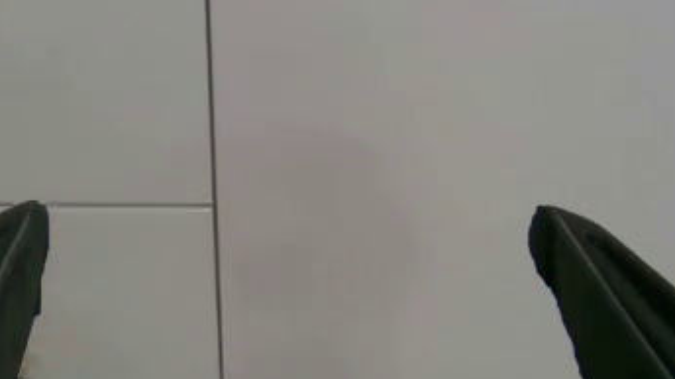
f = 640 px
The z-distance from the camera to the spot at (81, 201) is 0.382 m.
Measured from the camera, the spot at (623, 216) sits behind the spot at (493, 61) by 0.069 m.
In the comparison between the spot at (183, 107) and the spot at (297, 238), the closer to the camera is the spot at (183, 107).
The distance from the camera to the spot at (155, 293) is 0.427 m.
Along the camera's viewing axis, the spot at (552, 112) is 0.401 m out.
